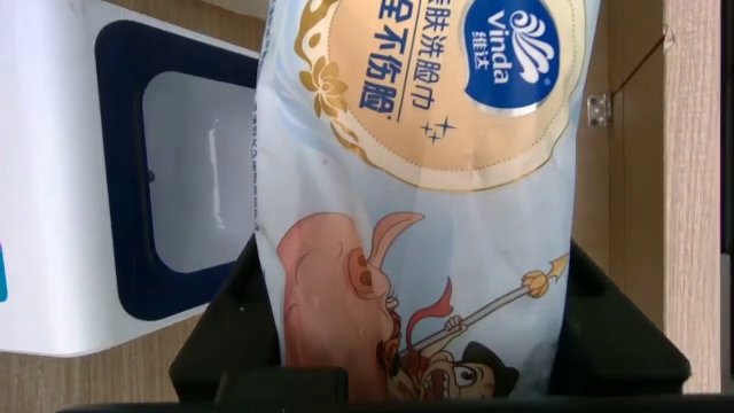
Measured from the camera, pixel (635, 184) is 0.24 metres away.
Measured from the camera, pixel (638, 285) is 0.23 metres away.
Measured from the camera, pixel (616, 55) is 0.26 metres away.
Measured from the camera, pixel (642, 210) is 0.23 metres away.
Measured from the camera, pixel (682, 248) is 0.20 metres away.
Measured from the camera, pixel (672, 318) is 0.20 metres away.
